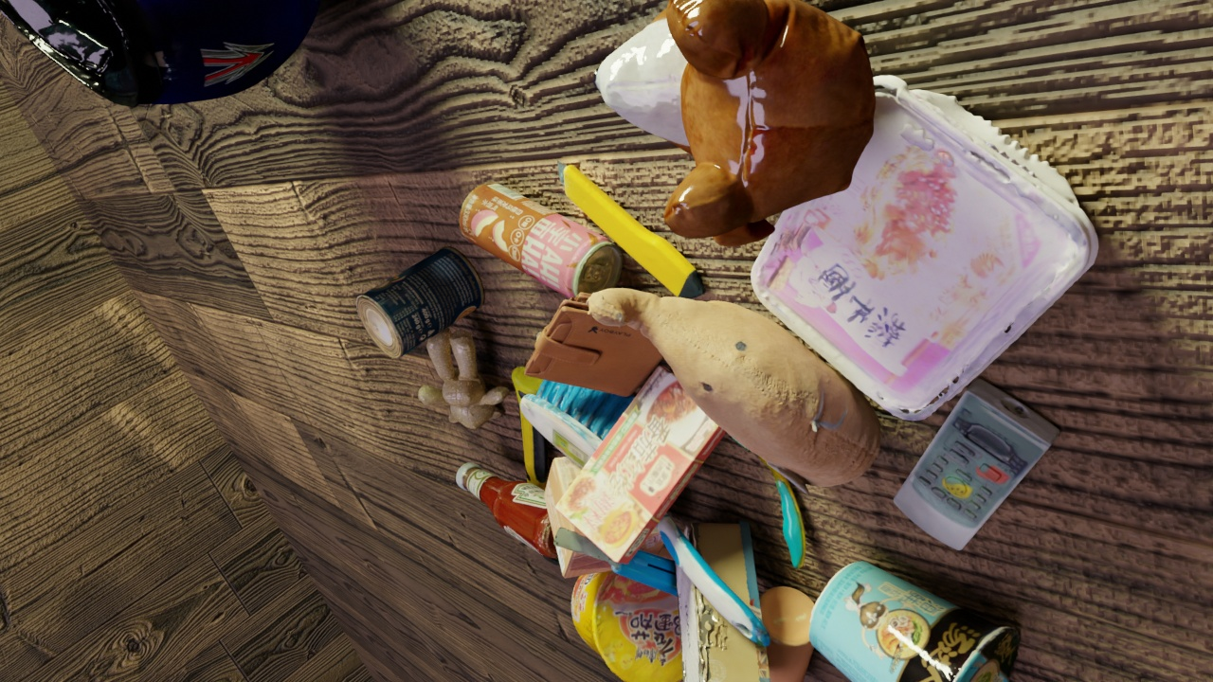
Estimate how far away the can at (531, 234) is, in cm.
73.4
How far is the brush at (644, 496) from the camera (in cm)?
76.8
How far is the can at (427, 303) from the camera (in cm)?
90.1
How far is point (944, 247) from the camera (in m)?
0.441
